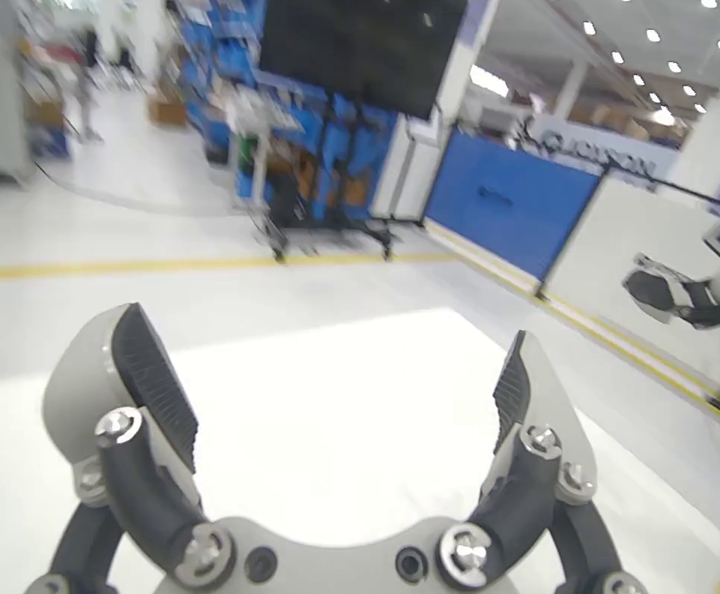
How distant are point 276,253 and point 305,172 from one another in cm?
102.7

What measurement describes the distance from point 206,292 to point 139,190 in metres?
1.610

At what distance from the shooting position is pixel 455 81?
3074 millimetres

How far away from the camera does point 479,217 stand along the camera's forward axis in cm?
335.5

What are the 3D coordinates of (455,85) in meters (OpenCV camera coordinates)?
(0.808, -1.778, 3.099)

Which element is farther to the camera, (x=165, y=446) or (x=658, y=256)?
(x=658, y=256)

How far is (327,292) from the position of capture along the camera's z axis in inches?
86.00

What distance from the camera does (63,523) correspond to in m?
0.262

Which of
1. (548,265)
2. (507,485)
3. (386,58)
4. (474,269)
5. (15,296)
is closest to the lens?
(507,485)

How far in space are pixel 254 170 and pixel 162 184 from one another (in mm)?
824

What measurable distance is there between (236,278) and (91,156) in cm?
250.9

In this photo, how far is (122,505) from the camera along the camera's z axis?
6.4cm

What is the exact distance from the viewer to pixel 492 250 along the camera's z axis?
3323 millimetres

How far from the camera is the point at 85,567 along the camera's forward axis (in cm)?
6.5

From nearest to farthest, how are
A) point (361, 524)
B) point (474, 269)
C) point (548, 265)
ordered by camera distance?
1. point (361, 524)
2. point (548, 265)
3. point (474, 269)

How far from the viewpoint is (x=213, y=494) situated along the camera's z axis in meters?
0.321

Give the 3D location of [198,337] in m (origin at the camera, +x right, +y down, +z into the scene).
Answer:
(-0.712, 0.175, 1.533)

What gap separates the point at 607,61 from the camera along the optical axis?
18.061 feet

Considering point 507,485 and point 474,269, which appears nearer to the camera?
point 507,485

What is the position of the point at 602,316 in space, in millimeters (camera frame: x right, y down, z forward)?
(1833, 144, 2721)

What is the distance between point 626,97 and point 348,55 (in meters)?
5.649

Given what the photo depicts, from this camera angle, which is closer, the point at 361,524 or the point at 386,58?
the point at 361,524

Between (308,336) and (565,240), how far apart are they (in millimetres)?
2887
